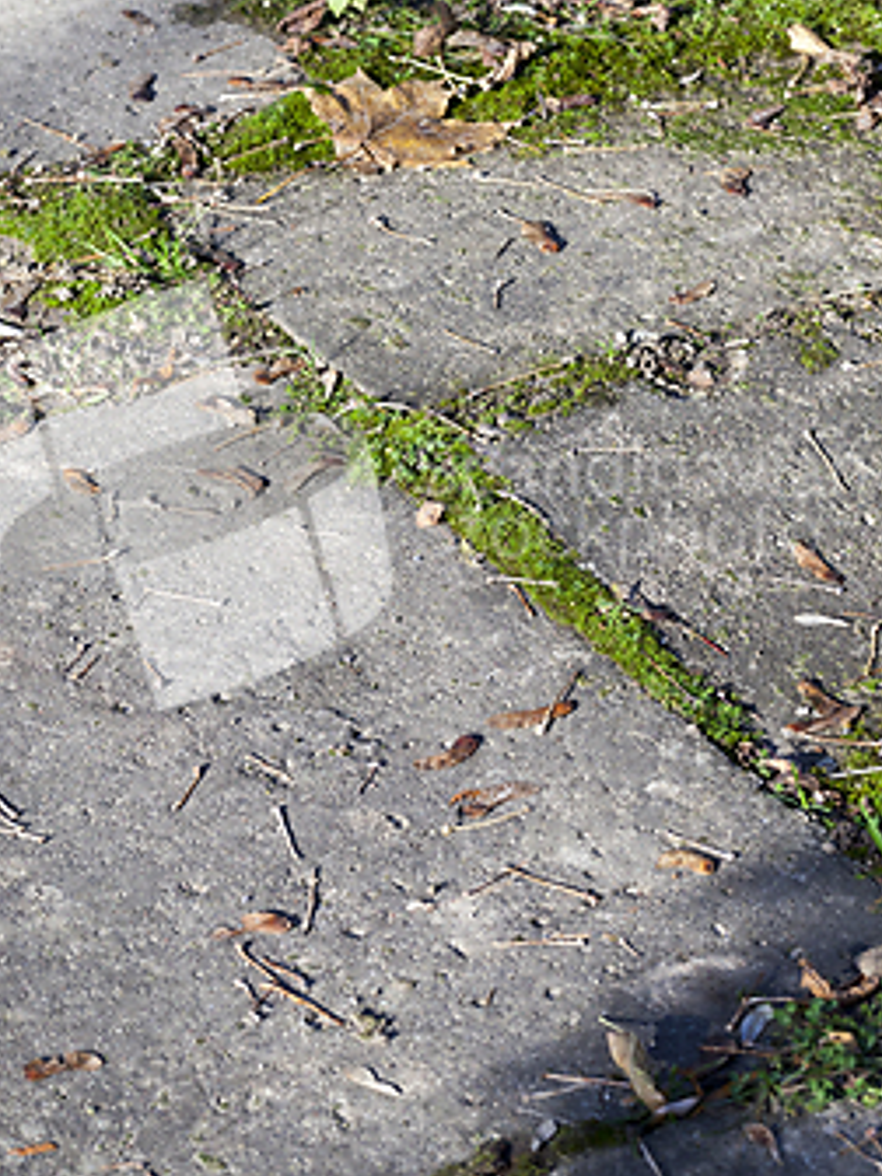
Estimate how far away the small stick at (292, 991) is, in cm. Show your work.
Edges: (236, 944), (341, 1027)
Actual size: about 16.1 cm
Size in the image = sqrt((341 - 236)^2 + (1027 - 944)^2) = 134 px
Focal length: about 1690 px
Depth = focal length * actual size / size in the image = 1690 * 16.1 / 134 = 203.1 cm
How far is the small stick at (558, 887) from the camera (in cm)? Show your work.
Edges: (506, 866), (599, 901)
Actual size: about 12.6 cm
Size in the image = sqrt((599 - 506)^2 + (901 - 866)^2) = 99 px
Depth = focal length * actual size / size in the image = 1690 * 12.6 / 99 = 215.1 cm
